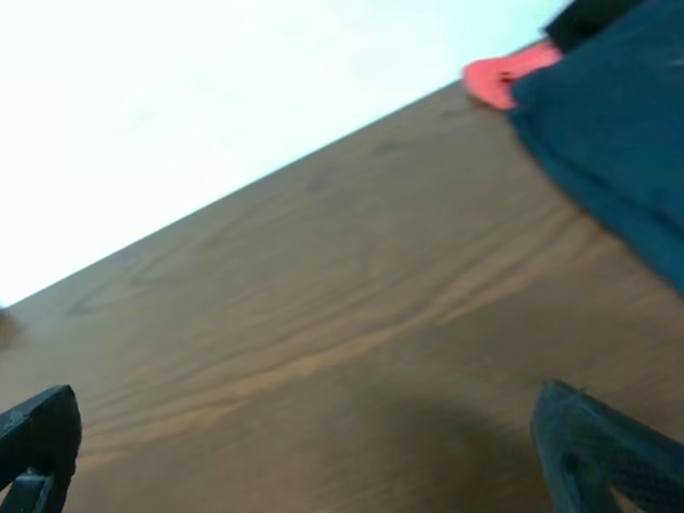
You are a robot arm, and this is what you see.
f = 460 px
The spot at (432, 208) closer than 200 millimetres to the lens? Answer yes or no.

no

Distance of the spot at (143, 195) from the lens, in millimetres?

approximately 570 millimetres

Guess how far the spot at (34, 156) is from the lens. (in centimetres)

approximately 51.6 centimetres

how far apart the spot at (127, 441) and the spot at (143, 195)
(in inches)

approximately 13.0 inches

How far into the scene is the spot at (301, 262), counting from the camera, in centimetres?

approximately 42.4 centimetres

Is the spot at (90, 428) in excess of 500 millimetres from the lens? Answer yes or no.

no

